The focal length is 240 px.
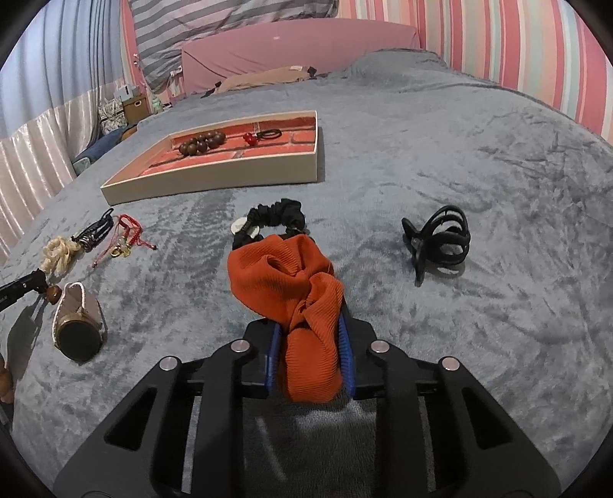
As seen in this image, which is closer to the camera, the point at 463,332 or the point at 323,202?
the point at 463,332

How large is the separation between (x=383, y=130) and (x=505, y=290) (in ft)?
1.127

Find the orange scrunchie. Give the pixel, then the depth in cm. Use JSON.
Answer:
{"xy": [295, 291], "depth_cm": 10.0}

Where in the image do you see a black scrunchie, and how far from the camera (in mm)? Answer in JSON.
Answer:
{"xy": [278, 218], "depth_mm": 200}

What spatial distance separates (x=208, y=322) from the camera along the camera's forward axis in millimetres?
140

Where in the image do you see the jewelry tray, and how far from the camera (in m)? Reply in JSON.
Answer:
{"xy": [215, 180], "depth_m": 0.252}

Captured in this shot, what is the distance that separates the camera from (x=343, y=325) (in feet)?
0.302

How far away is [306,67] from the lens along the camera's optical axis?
1.475 metres

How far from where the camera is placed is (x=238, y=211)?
224 mm

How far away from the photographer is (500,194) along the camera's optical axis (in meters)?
0.207

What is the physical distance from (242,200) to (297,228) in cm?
9.3

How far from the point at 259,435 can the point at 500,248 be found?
0.235 metres

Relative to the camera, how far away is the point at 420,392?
62 mm

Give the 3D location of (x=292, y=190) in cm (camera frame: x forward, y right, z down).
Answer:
(24.6, -1.5, -5.7)

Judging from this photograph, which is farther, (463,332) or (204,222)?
(204,222)

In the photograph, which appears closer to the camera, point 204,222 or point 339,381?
point 339,381

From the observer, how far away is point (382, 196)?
0.220 metres

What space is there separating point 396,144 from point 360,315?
11.19 inches

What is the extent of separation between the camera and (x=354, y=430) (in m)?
0.090

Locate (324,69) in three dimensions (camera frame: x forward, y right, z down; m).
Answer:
(1.481, 0.142, -1.361)

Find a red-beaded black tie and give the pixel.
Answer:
(263,136)
